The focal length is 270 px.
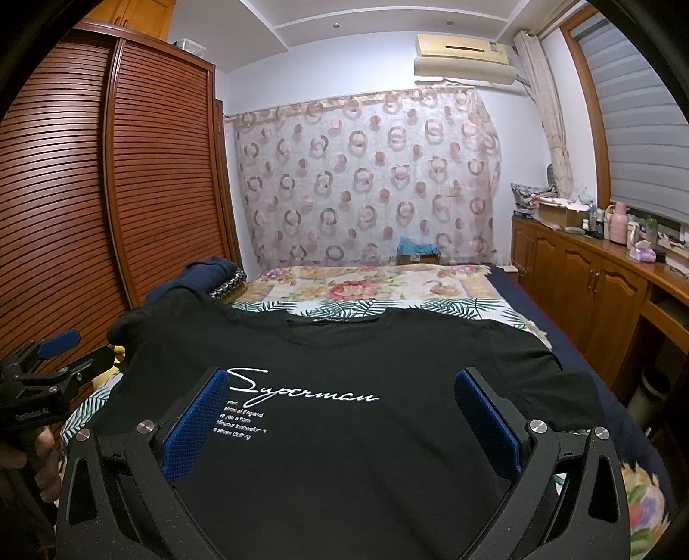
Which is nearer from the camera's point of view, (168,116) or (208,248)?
(168,116)

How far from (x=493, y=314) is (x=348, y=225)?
1.82 m

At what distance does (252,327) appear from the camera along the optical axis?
455 mm

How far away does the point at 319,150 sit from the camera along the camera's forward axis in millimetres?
1932

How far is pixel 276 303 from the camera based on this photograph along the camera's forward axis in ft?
1.86

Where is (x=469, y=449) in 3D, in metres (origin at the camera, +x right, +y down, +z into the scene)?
(0.112, 0.142, 0.199)

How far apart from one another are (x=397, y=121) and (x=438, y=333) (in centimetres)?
195.3

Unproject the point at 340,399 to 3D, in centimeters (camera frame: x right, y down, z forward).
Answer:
(-0.6, 11.9, 28.6)

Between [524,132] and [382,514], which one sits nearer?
[382,514]

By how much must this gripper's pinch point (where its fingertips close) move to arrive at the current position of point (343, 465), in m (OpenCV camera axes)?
(-0.003, 0.115, 0.075)

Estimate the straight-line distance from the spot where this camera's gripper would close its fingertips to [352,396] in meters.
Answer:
0.18

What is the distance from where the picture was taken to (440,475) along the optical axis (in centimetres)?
17.9

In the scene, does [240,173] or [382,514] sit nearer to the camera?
[382,514]

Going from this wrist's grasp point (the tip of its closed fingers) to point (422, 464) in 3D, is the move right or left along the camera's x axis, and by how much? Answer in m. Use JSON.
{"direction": "right", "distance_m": 0.065}

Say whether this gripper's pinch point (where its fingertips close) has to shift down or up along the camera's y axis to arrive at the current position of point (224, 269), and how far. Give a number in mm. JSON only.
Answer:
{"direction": "up", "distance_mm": 88}

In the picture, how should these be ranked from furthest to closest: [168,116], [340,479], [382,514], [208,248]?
[208,248] → [168,116] → [340,479] → [382,514]

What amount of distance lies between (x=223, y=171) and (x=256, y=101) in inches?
43.42

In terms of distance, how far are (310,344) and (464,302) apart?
29.3 centimetres

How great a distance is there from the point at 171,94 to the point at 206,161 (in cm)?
43.5

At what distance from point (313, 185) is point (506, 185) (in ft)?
5.16

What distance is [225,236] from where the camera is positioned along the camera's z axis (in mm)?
1365

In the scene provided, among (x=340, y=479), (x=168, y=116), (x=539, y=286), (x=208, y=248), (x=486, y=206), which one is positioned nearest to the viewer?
(x=340, y=479)

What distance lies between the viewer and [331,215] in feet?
6.97

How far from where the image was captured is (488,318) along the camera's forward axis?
40.6 cm

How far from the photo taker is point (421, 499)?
161mm

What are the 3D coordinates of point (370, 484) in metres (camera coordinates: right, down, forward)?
(0.021, 0.157, 0.182)

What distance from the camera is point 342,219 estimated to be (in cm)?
212.5
